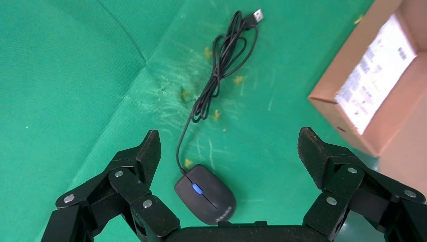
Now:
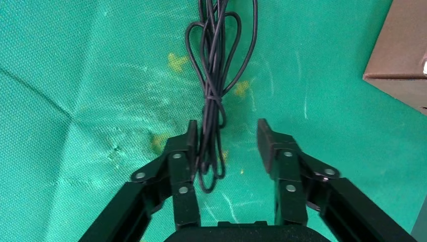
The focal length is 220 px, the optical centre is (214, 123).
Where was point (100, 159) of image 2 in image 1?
[152, 92]
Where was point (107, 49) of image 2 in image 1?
[176, 33]
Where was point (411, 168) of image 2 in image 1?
hidden
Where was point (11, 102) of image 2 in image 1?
[121, 45]
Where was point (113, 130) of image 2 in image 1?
[163, 78]
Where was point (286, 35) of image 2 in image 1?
[270, 57]
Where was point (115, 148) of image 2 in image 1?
[162, 88]
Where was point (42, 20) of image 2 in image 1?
[151, 9]
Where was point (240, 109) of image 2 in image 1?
[233, 91]
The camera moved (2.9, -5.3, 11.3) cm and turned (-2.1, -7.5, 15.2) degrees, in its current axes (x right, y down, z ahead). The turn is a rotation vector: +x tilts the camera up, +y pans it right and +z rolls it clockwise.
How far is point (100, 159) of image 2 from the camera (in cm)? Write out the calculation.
Same point in image 1: (152, 92)
Lens distortion: small
Corrected for the turn = (152, 92) rotated by (2.1, 7.5, -15.2) degrees = (175, 98)
Parallax in x = 175 - 100 = 75 px
Pixels from centre = 175 - 214 = -39 px
Depth = (focal length × move right - pixels from centre × move ahead) / parallax = (220 × 2.9 - (-39) × 11.3) / 75 = (638 - (-440.7)) / 75 = 1078.7 / 75 = 14.4 cm
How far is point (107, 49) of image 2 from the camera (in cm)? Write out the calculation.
Same point in image 1: (176, 33)
Lens distortion: small
Corrected for the turn = (176, 33) rotated by (2.1, 7.5, -15.2) degrees = (181, 35)
Parallax in x = 181 - 107 = 74 px
Pixels from centre = 181 - 214 = -33 px
Depth = (focal length × move right - pixels from centre × move ahead) / parallax = (220 × 2.9 - (-33) × 11.3) / 74 = (638 - (-372.9)) / 74 = 1010.9 / 74 = 13.7 cm
